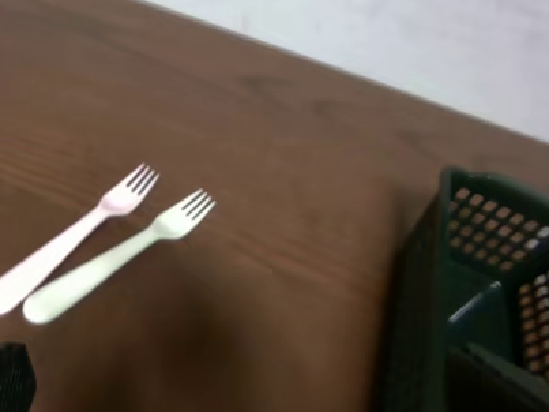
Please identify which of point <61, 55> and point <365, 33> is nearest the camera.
point <61, 55>

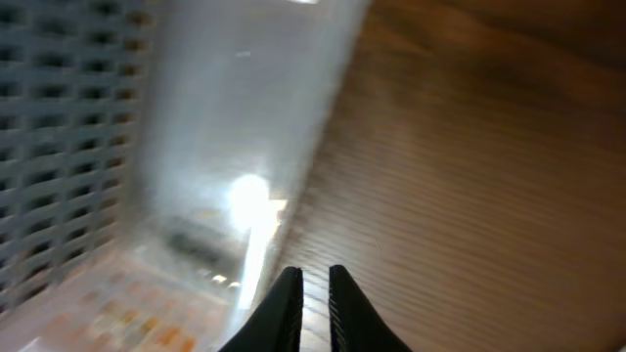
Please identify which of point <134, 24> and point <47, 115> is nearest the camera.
point <47, 115>

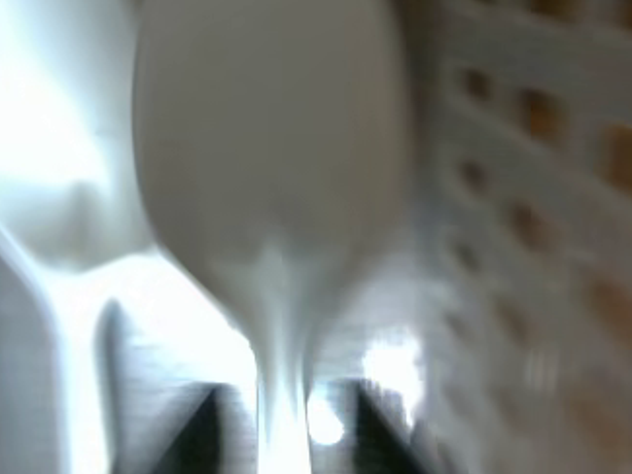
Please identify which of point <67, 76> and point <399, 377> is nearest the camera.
point <67, 76>

